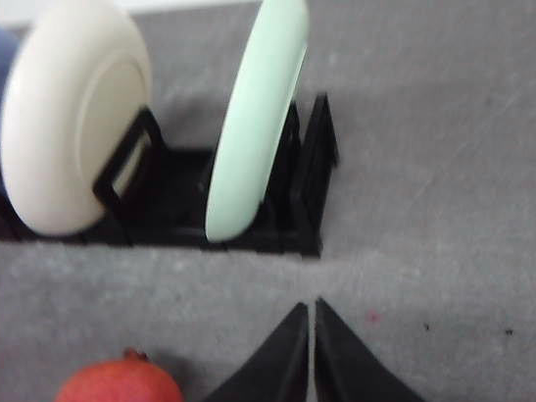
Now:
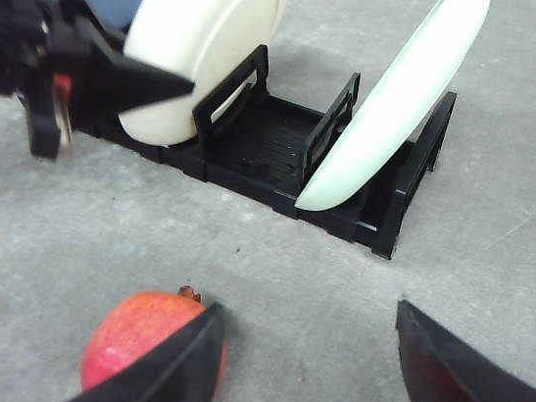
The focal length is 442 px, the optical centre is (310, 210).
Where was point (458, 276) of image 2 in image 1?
[383, 251]
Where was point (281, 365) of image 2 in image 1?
hidden
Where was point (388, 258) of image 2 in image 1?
[317, 256]
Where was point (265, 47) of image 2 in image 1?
[145, 109]
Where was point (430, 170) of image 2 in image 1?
[334, 165]
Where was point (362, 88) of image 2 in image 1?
hidden
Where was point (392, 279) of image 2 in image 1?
[326, 274]
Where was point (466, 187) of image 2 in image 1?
[371, 169]
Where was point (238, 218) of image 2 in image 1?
[171, 269]
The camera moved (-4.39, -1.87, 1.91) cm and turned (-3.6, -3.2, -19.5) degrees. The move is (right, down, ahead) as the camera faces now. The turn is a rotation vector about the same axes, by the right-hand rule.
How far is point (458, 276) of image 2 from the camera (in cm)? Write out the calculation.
Same point in image 1: (383, 251)
Lens distortion: small
With the camera's turn undone = (383, 251) rotated by (3.6, 3.2, 19.5) degrees = (394, 250)
Disparity in x = 394 − 458 = -64 px
Pixels from centre = 394 − 310 = 84 px
Depth = (focal length × move right − pixels from centre × move ahead) ÷ disparity = (442 × (-4.39) − 84 × 1.91) ÷ (-64) = (-1940.38 − 160.44) ÷ (-64) = -2100.82 ÷ (-64) = 32.8 cm
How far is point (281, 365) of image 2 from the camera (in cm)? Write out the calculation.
Same point in image 1: hidden, so can't triangulate
Depth ≈ 29.5 cm
